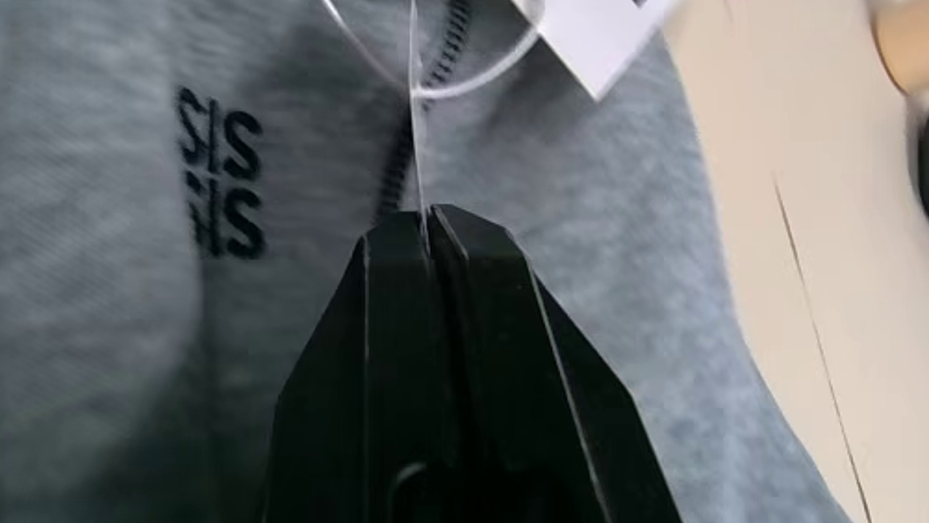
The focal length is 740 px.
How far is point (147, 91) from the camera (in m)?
0.090
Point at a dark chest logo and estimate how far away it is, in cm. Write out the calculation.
Location: (223, 178)
Edges: (219, 105), (224, 257)
Span in the image = sqrt((224 - 219)^2 + (257 - 105)^2) = 152 px
True span: about 2.1 cm
Distance from the camera = focal length * true span / span in the image = 740 * 2.1 / 152 = 10.2 cm
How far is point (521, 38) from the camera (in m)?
0.113
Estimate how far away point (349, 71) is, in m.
0.113
